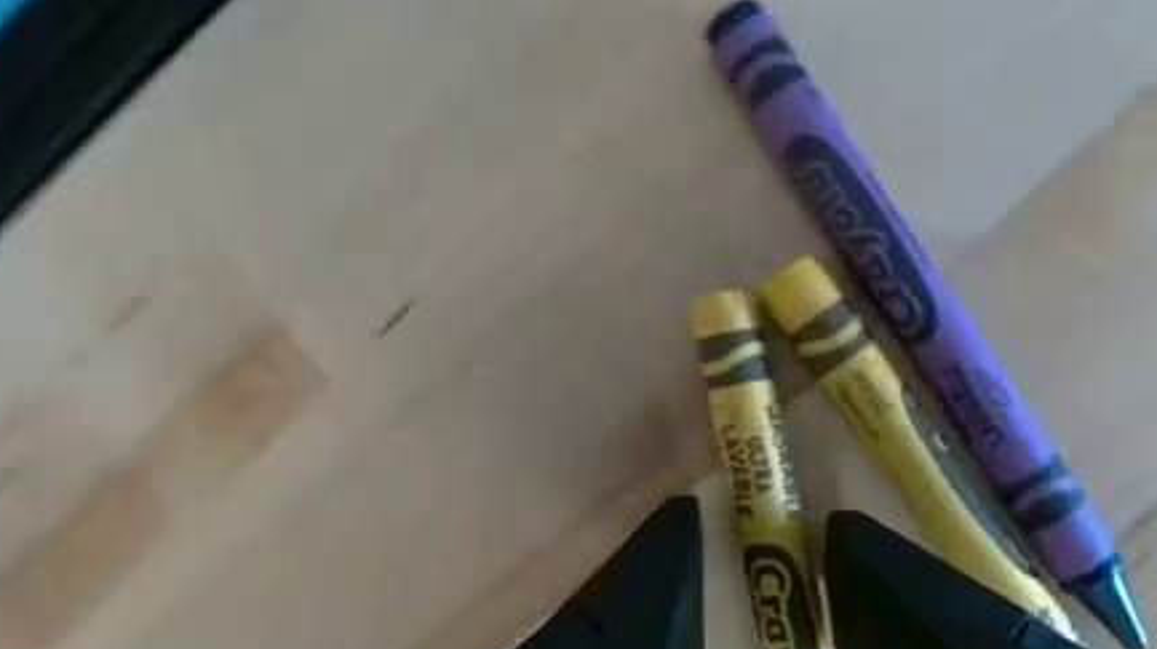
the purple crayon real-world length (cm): 9.1
